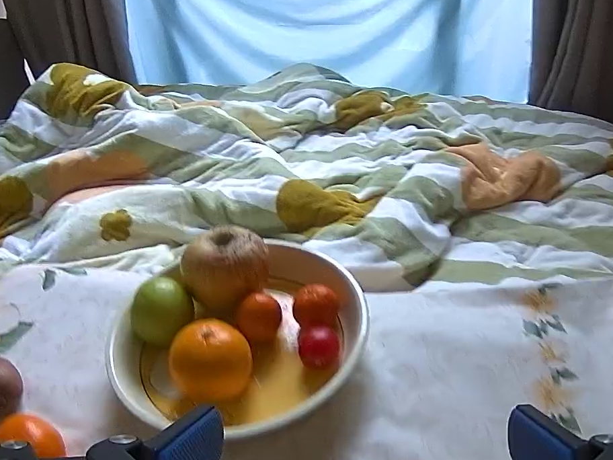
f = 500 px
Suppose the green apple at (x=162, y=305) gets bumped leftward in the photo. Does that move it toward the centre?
No
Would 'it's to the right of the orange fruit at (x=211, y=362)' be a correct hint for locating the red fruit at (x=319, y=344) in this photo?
Yes
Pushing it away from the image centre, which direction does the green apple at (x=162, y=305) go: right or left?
Left
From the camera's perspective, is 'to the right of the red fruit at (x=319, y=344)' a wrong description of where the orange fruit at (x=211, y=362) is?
Yes
